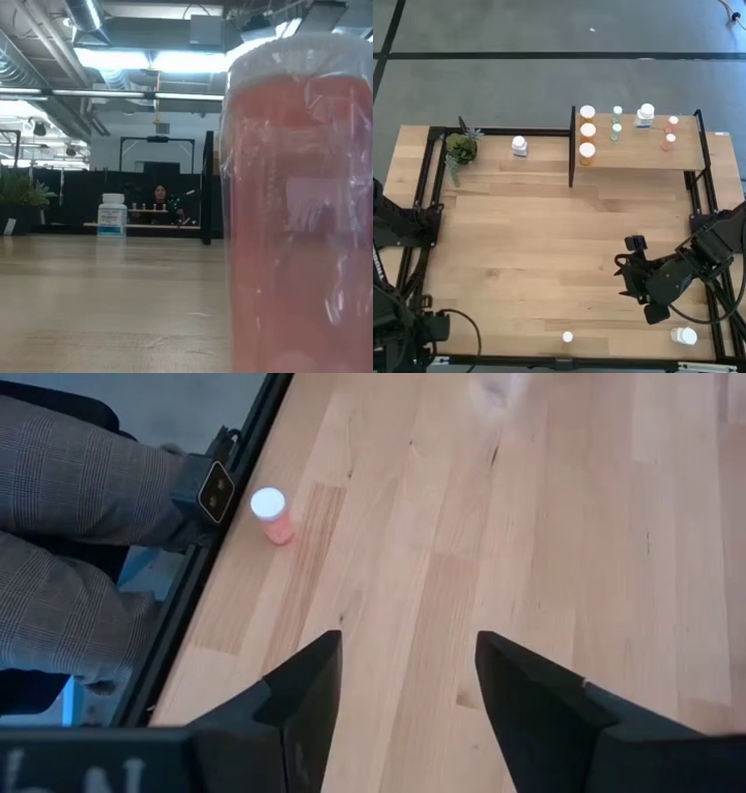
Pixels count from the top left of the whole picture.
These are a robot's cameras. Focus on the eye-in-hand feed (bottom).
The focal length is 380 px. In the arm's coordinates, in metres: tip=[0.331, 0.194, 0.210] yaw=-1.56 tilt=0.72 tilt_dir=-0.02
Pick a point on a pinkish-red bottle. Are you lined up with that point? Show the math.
Pinkish-red bottle: pixel (271, 513)
Going straight down, the gripper lands at: (381, 696)
Gap right in the image ≈ -0.088 m
Gap up in the image ≈ 0.132 m
Image right, in the arm's axes = (cos(yaw), sin(yaw)) = (cos(-1.56), sin(-1.56)) = (0.011, -1.000)
Image up, in the arm's axes = (-sin(yaw), cos(yaw)) = (1.000, 0.011)
Move = gap right * image right + gap up * image up = -0.088 * (0.011, -1.000) + 0.132 * (1.000, 0.011) = (0.131, 0.089) m
Goal = tip + move = (0.331, 0.194) + (0.131, 0.089) = (0.462, 0.283) m
Distance to move = sqrt(0.131^2 + 0.089^2) = 0.158 m
Lined up (within 0.02 m)? 0.158 >= 0.02, so no
